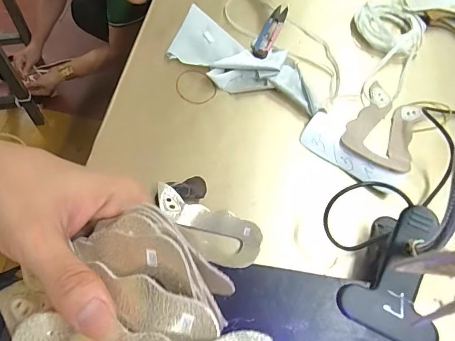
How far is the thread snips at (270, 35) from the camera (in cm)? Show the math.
Edge pixels: (286, 6), (257, 58)
True size ≈ 7.4 cm
Apparent size = sqrt((286 - 257)^2 + (58 - 6)^2) = 60 px
Focal length ≈ 370 px
Depth = focal length * true size / apparent size = 370 * 7.4 / 60 = 45.6 cm
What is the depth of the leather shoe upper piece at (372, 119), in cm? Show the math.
Edge pixels: (346, 125), (410, 165)
True size ≈ 8.1 cm
Apparent size = sqrt((410 - 346)^2 + (165 - 125)^2) = 75 px
Depth = focal length * true size / apparent size = 370 * 8.1 / 75 = 40.0 cm
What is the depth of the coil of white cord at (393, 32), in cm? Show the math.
Edge pixels: (352, 26), (426, 26)
True size ≈ 9.4 cm
Apparent size = 426 - 352 = 74 px
Depth = focal length * true size / apparent size = 370 * 9.4 / 74 = 47.0 cm
